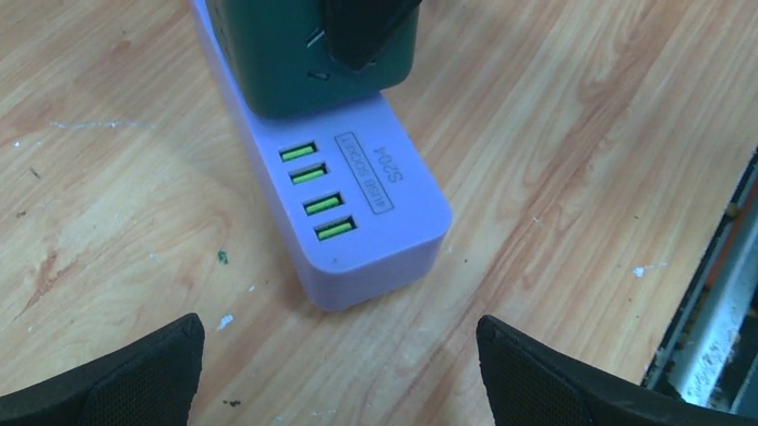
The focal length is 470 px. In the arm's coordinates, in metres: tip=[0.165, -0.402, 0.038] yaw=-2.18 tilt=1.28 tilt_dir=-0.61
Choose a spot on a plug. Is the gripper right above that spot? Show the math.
Plug: pixel (307, 55)
Where the gripper would land: (337, 344)
Gap right in the image ≈ -0.011 m
Gap up in the image ≈ 0.064 m
Image right, in the arm's axes = (cos(yaw), sin(yaw)) = (cos(-2.18), sin(-2.18)) = (-0.572, -0.820)
Image up, in the arm's axes = (-sin(yaw), cos(yaw)) = (0.820, -0.572)
Move = gap right × image right + gap up × image up = -0.011 × (-0.572, -0.820) + 0.064 × (0.820, -0.572) = (0.059, -0.028) m
Goal = tip + move = (0.165, -0.402) + (0.059, -0.028) = (0.224, -0.430) m
Distance to move = √(0.059² + (-0.028)²) = 0.065 m
Lined up (within 0.02 m)? 0.065 ≥ 0.02, so no
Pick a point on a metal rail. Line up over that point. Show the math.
Metal rail: pixel (732, 294)
Where the gripper would land: (337, 344)
Gap right in the image ≈ 0.158 m
Gap up in the image ≈ 0.025 m
Image right, in the arm's axes = (cos(yaw), sin(yaw)) = (cos(-2.18), sin(-2.18)) = (-0.572, -0.820)
Image up, in the arm's axes = (-sin(yaw), cos(yaw)) = (0.820, -0.572)
Move = gap right × image right + gap up × image up = 0.158 × (-0.572, -0.820) + 0.025 × (0.820, -0.572) = (-0.070, -0.144) m
Goal = tip + move = (0.165, -0.402) + (-0.070, -0.144) = (0.095, -0.546) m
Distance to move = √((-0.070)² + (-0.144)²) = 0.160 m
Lined up before the move (within 0.02 m)? 0.160 ≥ 0.02, so no
